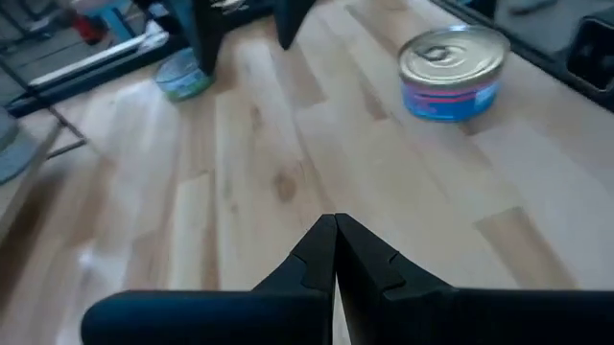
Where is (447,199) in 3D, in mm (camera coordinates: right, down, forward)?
(98, 17, 220)

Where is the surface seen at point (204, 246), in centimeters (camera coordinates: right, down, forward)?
(-8.6, 5.9, 25.5)

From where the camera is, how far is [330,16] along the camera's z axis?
473 millimetres

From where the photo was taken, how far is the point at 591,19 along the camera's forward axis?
0.220m

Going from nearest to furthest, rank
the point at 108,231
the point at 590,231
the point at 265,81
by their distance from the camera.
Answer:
the point at 590,231
the point at 108,231
the point at 265,81

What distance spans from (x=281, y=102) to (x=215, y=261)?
19.6 centimetres

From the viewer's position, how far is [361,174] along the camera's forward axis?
257 mm

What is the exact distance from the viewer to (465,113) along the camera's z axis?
25.6cm

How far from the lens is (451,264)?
0.628 feet

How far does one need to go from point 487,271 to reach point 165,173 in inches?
12.15

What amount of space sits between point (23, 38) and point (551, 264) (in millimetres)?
5342

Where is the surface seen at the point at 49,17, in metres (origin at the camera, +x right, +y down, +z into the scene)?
(-3.202, -1.947, 3.793)

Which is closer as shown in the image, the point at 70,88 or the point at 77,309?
the point at 77,309

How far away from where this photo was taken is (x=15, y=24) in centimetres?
365.5

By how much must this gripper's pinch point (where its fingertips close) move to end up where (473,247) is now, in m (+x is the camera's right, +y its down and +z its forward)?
(0.093, 0.026, 0.084)

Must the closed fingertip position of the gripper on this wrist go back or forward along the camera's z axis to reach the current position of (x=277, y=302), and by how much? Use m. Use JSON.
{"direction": "back", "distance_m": 0.075}

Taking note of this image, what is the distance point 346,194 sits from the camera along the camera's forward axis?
0.816 ft

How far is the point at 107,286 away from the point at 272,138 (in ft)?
0.643

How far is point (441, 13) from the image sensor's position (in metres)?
0.387

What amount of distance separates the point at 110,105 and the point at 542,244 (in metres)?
0.575

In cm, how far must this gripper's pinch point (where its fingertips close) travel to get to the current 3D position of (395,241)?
11.6

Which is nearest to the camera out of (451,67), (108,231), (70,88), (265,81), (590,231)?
(590,231)

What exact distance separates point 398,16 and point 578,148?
0.934 feet

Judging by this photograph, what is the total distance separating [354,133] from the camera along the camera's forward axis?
291 mm

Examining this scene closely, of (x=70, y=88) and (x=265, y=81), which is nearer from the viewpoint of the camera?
(x=265, y=81)

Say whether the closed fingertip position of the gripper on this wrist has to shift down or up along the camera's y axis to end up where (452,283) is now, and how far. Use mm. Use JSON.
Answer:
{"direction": "down", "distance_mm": 45}

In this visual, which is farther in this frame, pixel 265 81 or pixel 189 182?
pixel 265 81
